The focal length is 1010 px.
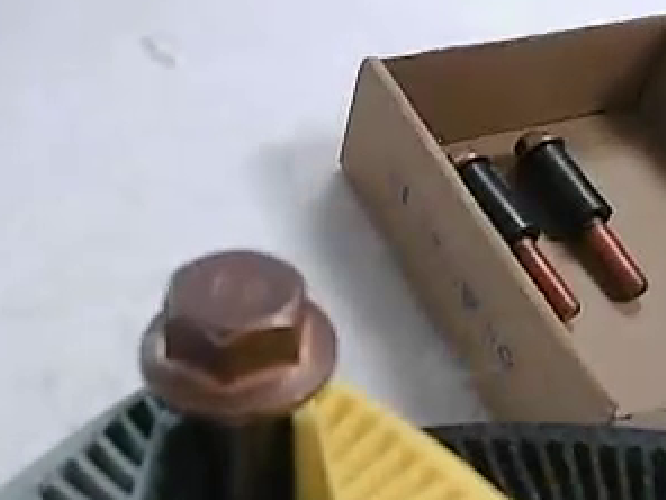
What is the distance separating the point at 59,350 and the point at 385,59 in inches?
5.75

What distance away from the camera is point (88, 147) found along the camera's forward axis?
37.2 centimetres

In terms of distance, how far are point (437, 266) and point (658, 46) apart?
0.501ft

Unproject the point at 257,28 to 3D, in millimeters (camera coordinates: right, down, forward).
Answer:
(-33, -97, 438)

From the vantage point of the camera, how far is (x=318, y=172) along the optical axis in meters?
0.380

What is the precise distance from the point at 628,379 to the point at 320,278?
105 millimetres

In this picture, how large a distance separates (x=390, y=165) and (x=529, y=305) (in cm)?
7.9

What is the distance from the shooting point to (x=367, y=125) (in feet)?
1.166

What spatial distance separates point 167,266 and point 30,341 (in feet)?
0.169

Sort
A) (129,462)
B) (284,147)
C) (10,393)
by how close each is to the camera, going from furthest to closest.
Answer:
(284,147) → (10,393) → (129,462)

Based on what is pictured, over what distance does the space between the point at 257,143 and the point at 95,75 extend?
7.4cm

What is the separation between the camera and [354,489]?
98 millimetres

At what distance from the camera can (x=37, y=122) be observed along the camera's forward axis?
1.237 ft

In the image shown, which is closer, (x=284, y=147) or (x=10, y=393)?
(x=10, y=393)

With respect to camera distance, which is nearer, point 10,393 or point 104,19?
point 10,393

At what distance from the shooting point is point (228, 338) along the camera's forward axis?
4.14 inches

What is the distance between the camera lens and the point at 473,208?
0.308 meters

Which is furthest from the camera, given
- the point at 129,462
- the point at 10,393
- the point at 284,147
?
the point at 284,147

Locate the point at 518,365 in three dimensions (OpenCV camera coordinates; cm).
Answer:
(5.4, 3.4, 30.1)

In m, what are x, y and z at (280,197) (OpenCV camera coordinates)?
(-0.019, -0.019, 0.368)

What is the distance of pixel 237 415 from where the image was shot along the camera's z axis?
0.352 feet

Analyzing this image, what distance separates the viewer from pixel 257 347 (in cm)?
10.7

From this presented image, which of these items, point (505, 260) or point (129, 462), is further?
point (505, 260)
